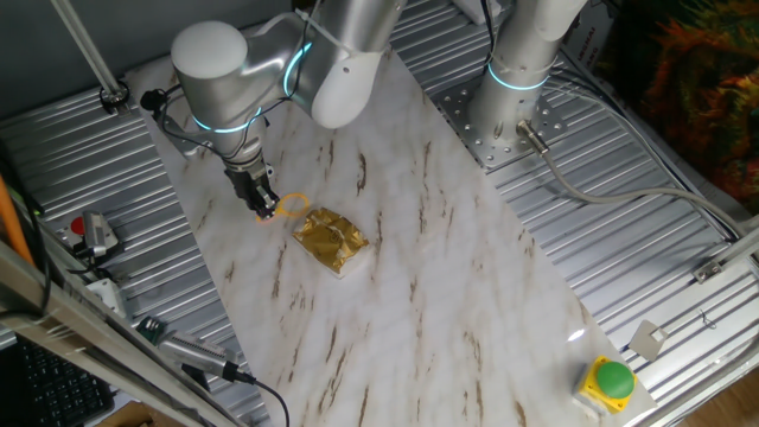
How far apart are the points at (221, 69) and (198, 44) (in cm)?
4.1
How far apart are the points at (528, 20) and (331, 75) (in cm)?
43.1
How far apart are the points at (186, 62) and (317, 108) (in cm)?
17.0
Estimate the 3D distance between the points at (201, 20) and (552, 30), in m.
0.60
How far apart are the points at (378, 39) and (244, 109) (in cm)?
21.6
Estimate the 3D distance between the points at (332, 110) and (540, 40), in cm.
46.0
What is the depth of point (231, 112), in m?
0.76
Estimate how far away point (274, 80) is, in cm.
74.3
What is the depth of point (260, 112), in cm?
83.2
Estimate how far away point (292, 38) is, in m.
0.73
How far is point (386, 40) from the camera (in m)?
0.71
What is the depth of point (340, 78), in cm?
70.4
